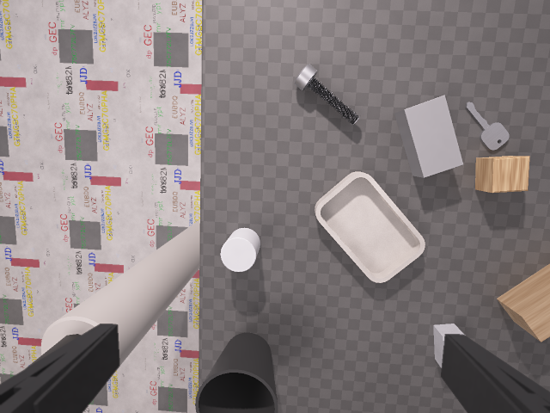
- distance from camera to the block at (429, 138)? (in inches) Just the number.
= 11.7
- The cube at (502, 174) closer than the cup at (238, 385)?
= Yes.
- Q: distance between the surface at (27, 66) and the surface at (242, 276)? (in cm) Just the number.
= 110.4
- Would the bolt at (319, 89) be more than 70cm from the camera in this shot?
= No.
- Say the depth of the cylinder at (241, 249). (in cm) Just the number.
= 31.1
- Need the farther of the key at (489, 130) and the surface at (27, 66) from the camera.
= surface at (27, 66)
